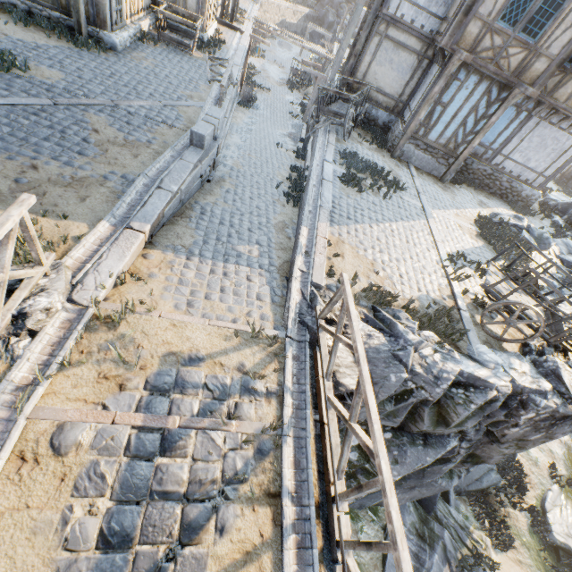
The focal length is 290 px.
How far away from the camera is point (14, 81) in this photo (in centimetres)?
702

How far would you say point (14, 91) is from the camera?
6.78 meters

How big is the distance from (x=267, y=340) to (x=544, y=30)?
14.0 meters

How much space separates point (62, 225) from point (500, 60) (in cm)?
1470

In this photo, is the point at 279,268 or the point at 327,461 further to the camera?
the point at 279,268

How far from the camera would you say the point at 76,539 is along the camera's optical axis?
106 inches

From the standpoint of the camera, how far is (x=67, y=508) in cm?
280

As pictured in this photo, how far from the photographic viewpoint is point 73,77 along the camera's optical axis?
8.06 m

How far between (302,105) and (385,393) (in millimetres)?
24780

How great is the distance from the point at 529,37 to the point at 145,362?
15.2 m

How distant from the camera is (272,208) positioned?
8.84 m

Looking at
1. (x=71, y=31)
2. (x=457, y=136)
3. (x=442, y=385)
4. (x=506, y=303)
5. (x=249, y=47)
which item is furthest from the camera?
(x=249, y=47)

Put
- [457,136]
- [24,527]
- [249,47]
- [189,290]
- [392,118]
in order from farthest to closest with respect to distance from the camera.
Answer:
[249,47] > [392,118] > [457,136] > [189,290] > [24,527]

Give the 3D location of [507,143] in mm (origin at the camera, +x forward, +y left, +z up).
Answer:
(13461, -10411, 6709)

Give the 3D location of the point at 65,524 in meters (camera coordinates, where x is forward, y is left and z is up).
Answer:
(2.73, 2.11, -2.28)

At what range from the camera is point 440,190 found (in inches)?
495

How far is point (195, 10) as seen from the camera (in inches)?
520

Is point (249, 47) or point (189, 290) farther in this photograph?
point (249, 47)

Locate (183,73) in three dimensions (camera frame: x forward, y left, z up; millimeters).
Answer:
(10953, 3919, 8129)

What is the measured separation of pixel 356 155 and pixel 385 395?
957cm

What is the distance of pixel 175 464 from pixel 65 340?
210 centimetres

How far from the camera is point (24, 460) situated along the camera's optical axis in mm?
2908

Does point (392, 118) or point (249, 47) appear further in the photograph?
point (249, 47)
